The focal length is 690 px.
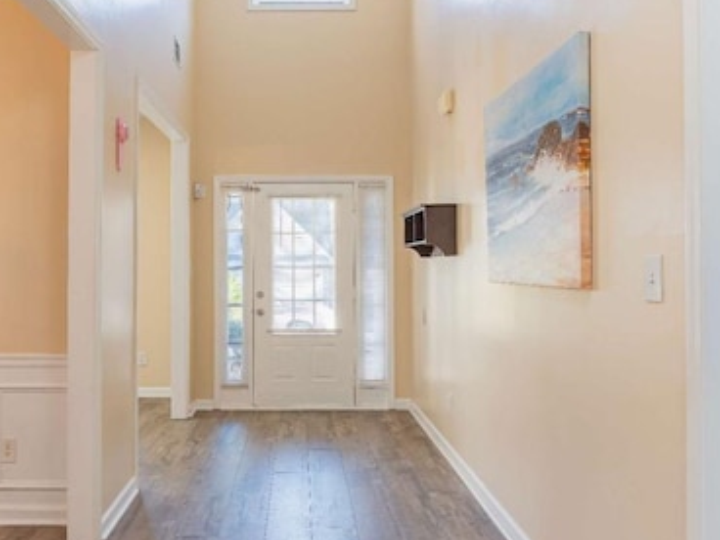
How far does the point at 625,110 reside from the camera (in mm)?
2036

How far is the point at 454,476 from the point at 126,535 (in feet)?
6.41

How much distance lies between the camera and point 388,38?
6474 millimetres

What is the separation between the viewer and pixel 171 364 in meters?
6.10

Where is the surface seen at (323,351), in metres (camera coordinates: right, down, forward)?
(-0.34, 0.75, 6.27)

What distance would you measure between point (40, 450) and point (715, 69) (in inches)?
121

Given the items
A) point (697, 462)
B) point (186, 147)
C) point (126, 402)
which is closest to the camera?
point (697, 462)

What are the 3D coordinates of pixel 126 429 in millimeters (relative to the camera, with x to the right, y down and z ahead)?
(-1202, 818, 3417)

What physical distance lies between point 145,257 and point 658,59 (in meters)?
5.67

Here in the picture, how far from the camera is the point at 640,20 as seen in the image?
6.40 feet

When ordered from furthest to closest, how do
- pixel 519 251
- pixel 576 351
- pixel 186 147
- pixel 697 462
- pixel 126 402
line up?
pixel 186 147, pixel 126 402, pixel 519 251, pixel 576 351, pixel 697 462

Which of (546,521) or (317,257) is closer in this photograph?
(546,521)

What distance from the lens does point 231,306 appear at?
20.6 ft

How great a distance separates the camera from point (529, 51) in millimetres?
2912

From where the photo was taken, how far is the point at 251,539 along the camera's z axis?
300 centimetres

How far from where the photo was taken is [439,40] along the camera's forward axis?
4916mm

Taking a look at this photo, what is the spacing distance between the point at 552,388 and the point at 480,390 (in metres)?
1.09

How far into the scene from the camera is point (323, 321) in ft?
20.7

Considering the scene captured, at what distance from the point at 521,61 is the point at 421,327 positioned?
3.00 meters

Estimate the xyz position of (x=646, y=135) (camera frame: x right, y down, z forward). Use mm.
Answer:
(753, -351, 1910)

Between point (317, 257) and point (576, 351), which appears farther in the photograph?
point (317, 257)

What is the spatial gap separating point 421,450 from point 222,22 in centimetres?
421
